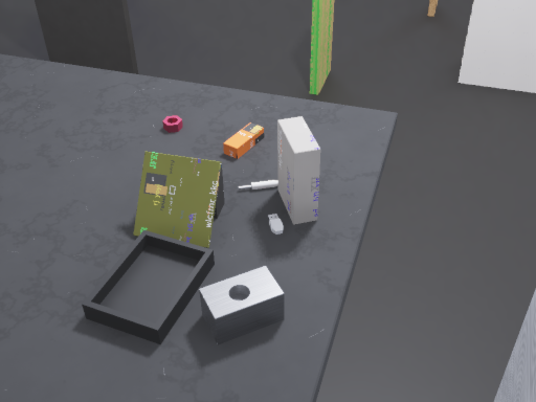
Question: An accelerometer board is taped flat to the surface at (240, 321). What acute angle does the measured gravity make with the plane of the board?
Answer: 0 degrees

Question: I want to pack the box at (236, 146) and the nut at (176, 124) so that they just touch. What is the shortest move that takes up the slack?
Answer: 9.3 centimetres

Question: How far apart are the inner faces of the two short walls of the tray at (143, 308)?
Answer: 11.3 centimetres

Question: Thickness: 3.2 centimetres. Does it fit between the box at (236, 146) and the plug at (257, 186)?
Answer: yep

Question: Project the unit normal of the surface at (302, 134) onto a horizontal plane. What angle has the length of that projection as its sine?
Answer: 0 degrees

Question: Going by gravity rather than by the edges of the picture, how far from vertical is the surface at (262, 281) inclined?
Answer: 90 degrees

